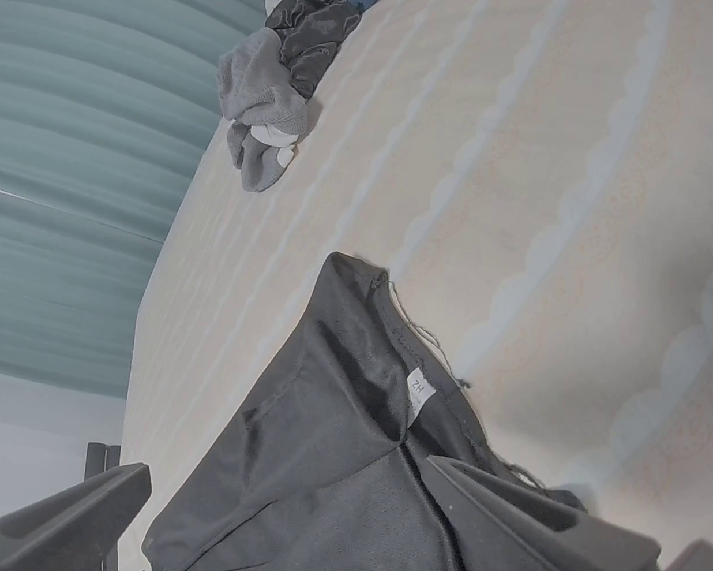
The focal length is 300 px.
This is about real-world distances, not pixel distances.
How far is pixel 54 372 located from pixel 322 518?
2.703 m

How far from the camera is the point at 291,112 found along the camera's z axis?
1.099ft

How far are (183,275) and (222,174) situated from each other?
26.9cm

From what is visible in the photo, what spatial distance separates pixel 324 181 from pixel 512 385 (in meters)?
0.248

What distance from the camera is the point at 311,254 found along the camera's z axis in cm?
27.7

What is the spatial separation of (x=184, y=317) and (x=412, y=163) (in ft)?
1.720

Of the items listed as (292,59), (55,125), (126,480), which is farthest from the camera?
(55,125)

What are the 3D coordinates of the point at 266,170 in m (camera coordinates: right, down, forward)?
(-0.121, -0.167, 0.405)

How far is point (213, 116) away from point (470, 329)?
158.5cm

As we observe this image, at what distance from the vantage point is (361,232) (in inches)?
9.37

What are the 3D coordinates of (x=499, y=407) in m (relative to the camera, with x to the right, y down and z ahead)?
(0.068, 0.053, 0.130)

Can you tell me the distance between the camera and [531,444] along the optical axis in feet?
0.374

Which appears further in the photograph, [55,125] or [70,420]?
[70,420]

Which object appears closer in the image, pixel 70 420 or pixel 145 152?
pixel 145 152

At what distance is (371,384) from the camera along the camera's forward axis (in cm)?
17.1

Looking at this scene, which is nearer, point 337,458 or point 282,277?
point 337,458

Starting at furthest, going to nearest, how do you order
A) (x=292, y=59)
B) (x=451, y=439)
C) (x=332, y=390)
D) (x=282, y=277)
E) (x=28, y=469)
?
(x=28, y=469) → (x=292, y=59) → (x=282, y=277) → (x=332, y=390) → (x=451, y=439)

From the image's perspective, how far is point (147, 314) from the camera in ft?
3.318

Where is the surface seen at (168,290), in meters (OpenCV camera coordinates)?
(-0.548, 0.004, 0.765)

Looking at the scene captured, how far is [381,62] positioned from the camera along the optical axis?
0.293m

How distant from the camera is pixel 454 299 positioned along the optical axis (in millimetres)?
167

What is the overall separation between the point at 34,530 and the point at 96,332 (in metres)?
2.307

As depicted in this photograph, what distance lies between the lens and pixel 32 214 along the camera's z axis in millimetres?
985
